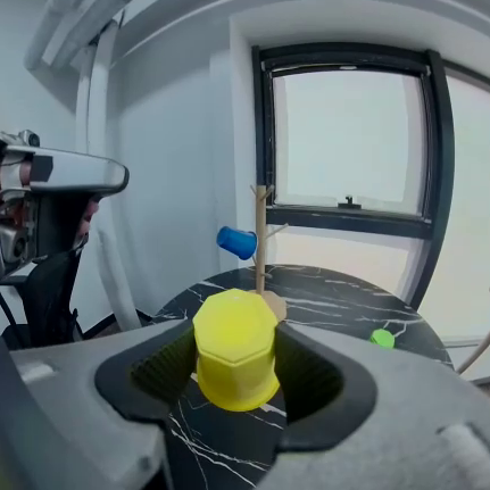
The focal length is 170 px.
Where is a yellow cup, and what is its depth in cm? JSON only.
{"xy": [235, 323], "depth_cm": 10.1}
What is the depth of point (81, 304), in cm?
92.6
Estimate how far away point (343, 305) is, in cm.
45.3
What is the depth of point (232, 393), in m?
0.094
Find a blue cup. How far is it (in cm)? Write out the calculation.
Position in the image: (238, 242)
Endpoints: (217, 239), (256, 247)
Size in pixels = √((256 - 217)² + (247 - 239)²) = 40 px
Physical size ≈ 9.0 cm
Distance from the camera = focal length · physical size / size in pixels = 170 · 9.0 / 40 = 38.2 cm
